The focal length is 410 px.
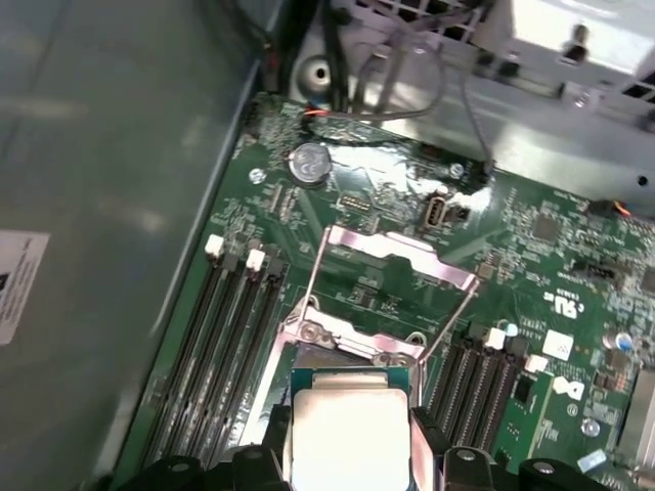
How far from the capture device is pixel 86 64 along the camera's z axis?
0.317 feet

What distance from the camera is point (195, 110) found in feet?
0.53

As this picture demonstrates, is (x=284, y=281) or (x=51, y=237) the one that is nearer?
(x=51, y=237)

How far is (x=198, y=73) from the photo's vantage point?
0.497ft

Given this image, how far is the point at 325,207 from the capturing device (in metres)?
0.20

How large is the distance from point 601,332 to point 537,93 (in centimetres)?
13.1

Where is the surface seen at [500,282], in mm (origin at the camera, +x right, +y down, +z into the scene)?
(86, 16, 200)

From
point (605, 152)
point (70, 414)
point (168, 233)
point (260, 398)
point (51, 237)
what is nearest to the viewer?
point (51, 237)

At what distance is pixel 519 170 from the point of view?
21.8 cm

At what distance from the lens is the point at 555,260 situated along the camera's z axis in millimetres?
201

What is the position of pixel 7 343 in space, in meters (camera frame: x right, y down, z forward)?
(-0.082, 0.024, 0.103)

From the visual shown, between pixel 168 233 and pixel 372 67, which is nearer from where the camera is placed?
pixel 168 233

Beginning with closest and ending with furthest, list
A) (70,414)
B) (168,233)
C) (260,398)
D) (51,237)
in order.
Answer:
(51,237), (70,414), (168,233), (260,398)

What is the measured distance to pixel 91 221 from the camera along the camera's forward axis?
11.9cm

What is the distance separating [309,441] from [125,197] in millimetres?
105

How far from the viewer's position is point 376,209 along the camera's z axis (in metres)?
0.20

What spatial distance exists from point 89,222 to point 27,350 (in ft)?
0.13

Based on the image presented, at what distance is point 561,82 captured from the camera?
22.0 centimetres

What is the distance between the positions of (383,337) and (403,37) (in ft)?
0.53

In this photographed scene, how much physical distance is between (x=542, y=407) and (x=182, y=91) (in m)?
0.19

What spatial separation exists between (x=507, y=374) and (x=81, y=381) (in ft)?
0.59

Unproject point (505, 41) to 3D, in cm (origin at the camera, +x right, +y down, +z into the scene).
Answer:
(5.8, -6.8, 13.1)

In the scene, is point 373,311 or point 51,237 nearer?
point 51,237
